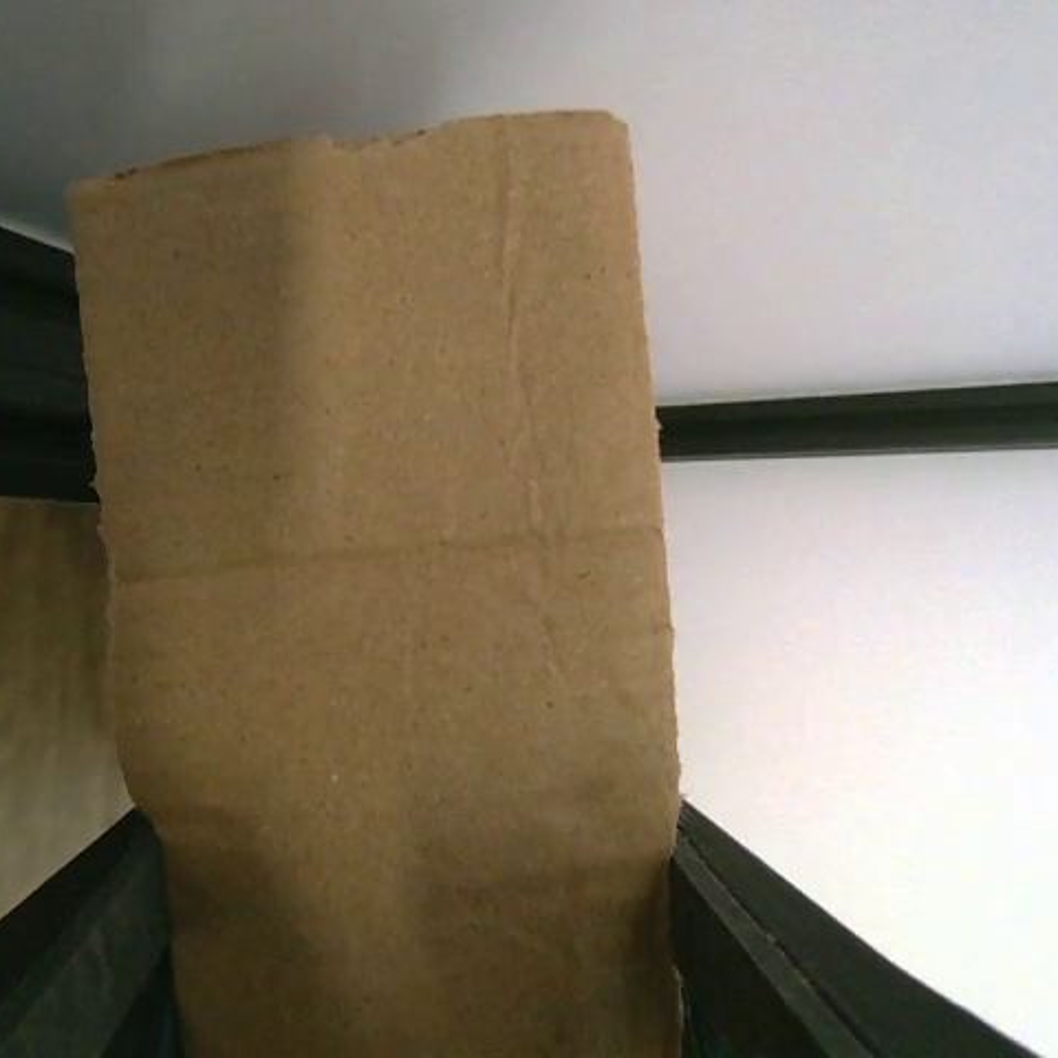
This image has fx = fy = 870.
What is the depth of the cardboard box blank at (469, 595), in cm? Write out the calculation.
True span ≈ 4.9 cm
Edges: (113, 626), (664, 579)
Span in pixels = √((664 - 113)² + (626 - 579)²) = 553 px
Distance from the camera = focal length × true span / span in pixels = 870 × 4.9 / 553 = 7.7 cm
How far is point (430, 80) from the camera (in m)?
0.152
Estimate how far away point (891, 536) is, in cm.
45.6
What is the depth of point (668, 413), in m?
0.490
